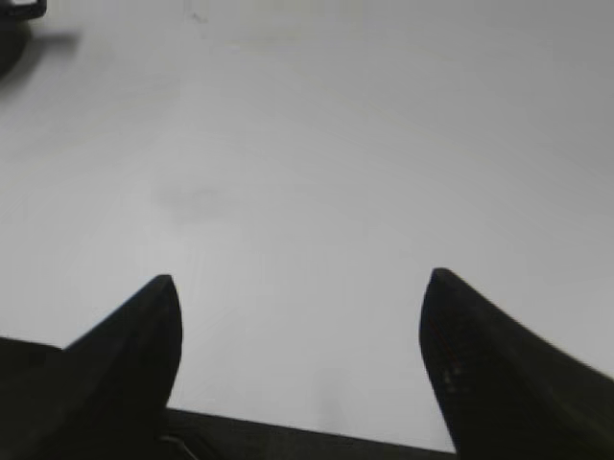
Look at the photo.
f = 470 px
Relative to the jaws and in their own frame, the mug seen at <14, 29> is 8.3 inches left, 2.0 inches up and 11.2 inches forward.
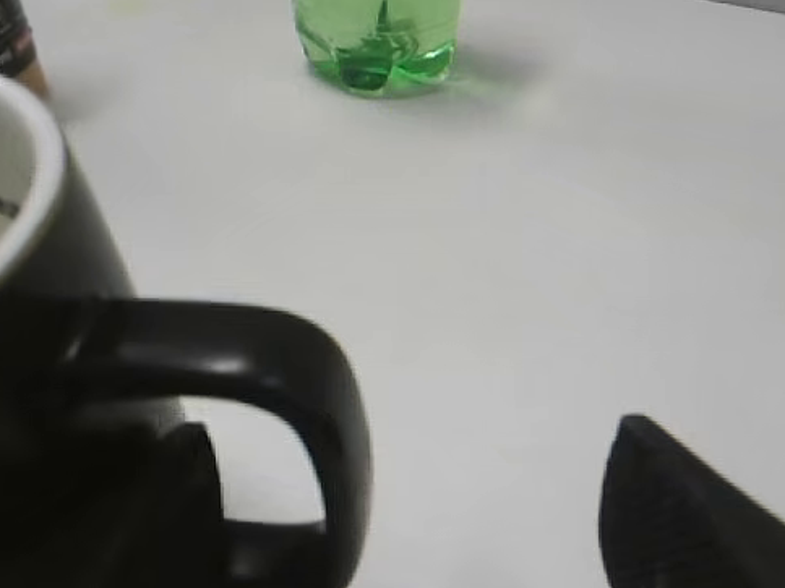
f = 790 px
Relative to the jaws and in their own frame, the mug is 1.6 inches left, 1.4 inches up and 1.0 inches back.
